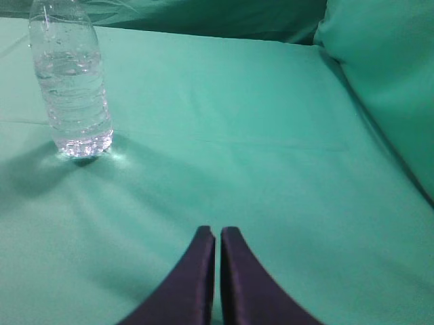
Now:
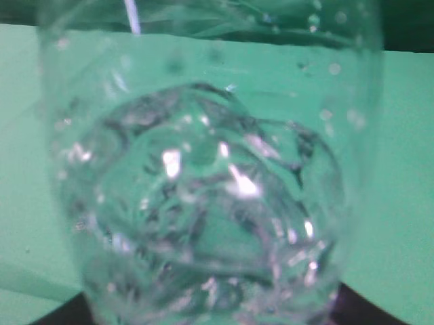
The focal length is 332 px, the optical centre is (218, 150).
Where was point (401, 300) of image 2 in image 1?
[160, 118]
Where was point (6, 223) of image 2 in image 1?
out of view
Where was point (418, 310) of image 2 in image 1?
[164, 119]
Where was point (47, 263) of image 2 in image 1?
[16, 114]
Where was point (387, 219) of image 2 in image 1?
[167, 99]
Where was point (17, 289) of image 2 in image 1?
[5, 121]
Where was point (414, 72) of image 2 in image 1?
[213, 47]
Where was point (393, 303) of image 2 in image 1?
[157, 118]
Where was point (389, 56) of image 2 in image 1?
[205, 39]
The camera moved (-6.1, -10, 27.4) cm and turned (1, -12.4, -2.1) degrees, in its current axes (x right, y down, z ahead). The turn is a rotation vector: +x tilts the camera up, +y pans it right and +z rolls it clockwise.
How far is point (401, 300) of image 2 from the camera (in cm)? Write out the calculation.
Match in image 1: (160, 118)
Lens distortion: small
With the camera's turn undone = (160, 118) rotated by (-1, 12.4, 2.1) degrees = (234, 123)
Disparity in y = 123 − 300 = -177 px
Pixels from centre = 123 − 150 = -27 px
Depth = (focal length × move down − pixels from centre × move ahead) ÷ disparity = (332 × (-10) − (-27) × 27.4) ÷ (-177) = (-3320 − (-739.8)) ÷ (-177) = -2580.2 ÷ (-177) = 14.6 cm
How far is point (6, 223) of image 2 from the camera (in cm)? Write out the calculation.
Match in image 1: out of view, so can't triangulate
Depth ≈ 19.3 cm
